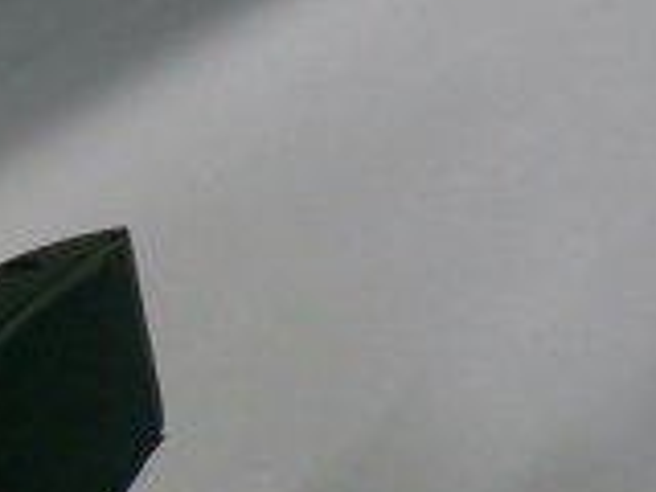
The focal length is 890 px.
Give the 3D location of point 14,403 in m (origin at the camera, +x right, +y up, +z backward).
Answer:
(-0.025, -0.013, -0.077)

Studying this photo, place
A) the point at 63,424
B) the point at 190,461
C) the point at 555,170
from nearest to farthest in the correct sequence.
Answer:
the point at 63,424 → the point at 190,461 → the point at 555,170

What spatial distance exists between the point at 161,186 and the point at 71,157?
0.060ft

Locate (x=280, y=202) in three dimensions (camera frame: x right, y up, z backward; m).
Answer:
(-0.007, 0.007, -0.162)

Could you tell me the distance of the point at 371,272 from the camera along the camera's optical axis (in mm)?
151

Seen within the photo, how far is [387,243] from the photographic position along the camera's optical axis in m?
0.154

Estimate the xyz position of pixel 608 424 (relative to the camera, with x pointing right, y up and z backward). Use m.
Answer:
(0.043, -0.027, -0.130)

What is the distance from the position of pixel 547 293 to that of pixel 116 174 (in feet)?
0.261

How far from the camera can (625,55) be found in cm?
17.1

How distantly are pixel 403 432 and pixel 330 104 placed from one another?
68 mm

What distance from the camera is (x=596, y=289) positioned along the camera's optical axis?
14.3cm

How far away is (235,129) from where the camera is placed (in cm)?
17.2

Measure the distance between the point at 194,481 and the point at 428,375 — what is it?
0.038 metres

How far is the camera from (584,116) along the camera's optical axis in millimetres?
164

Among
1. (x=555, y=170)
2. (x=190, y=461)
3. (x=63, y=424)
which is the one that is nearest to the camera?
(x=63, y=424)

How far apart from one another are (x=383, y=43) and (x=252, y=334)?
68mm

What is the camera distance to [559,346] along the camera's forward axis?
0.138m

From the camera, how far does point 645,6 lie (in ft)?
0.584

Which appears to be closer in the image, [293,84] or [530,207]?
[530,207]

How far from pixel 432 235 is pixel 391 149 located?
0.021 m

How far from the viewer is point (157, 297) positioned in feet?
0.506

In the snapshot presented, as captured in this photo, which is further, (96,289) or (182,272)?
(182,272)

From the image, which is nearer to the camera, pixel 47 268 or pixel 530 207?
pixel 47 268
